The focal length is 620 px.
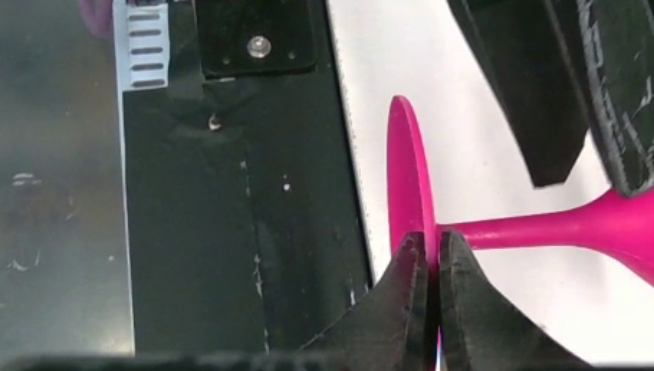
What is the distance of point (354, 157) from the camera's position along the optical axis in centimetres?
38.8

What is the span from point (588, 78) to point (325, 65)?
0.276 m

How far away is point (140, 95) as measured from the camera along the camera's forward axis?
39.0cm

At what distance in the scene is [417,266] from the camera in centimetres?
11.7

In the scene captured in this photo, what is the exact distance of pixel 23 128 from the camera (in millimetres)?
381

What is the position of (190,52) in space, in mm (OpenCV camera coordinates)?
(-81, -82, 400)

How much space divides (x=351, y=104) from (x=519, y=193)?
0.122 metres

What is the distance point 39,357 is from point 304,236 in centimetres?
14.5

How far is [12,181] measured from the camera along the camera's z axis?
372mm

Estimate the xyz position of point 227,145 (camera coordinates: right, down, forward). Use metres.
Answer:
(-0.057, -0.024, 0.385)

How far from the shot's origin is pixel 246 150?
0.385m

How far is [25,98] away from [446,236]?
322 millimetres

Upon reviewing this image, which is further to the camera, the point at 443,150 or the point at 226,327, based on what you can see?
the point at 443,150

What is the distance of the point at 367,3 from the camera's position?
42.2cm

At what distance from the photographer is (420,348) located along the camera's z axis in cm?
8.0

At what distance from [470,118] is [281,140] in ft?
0.404

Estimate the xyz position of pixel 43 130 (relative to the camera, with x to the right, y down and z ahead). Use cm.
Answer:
(-15.6, -3.2, 38.2)

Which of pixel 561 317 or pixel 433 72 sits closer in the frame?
pixel 561 317

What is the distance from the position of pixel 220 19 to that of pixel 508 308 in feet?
1.137

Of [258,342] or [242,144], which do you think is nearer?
[258,342]

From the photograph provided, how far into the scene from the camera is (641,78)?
14.4 cm
